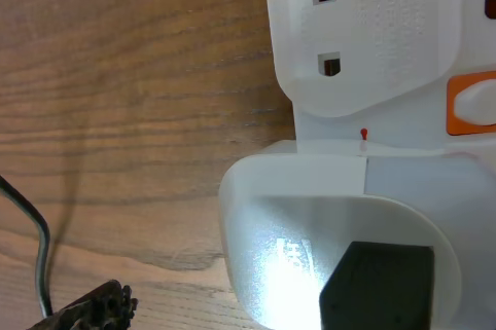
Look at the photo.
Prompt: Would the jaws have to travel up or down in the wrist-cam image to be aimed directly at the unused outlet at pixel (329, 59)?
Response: up

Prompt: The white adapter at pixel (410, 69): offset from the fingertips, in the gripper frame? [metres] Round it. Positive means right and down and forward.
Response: (0.03, -0.06, 0.01)

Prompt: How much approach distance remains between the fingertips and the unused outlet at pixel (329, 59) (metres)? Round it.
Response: 0.02

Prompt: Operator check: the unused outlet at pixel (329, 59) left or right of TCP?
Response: right

